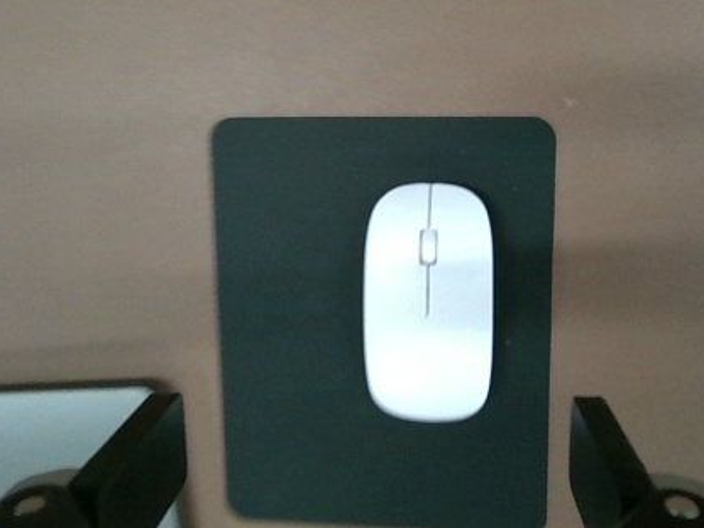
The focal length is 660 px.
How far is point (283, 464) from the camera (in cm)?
32.6
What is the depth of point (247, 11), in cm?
30.0
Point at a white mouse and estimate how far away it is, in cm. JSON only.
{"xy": [430, 231], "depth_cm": 28.5}
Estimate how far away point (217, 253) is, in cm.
31.5
